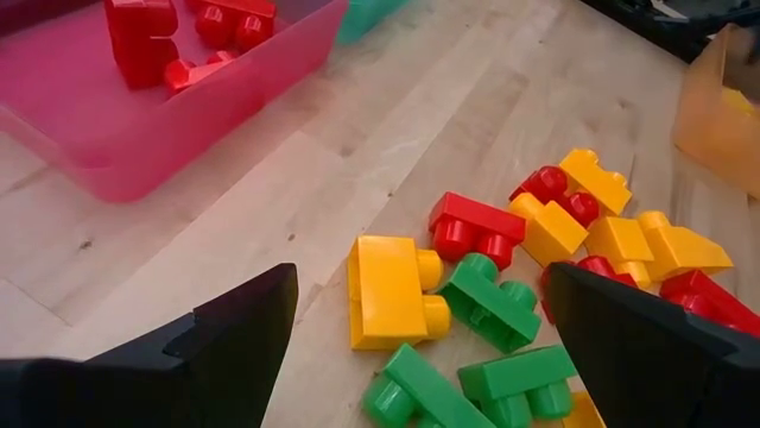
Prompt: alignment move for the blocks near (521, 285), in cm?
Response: Right: 8.4 centimeters, down: 7.7 centimeters

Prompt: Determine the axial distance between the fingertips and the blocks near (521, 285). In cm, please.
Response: 13.4 centimeters

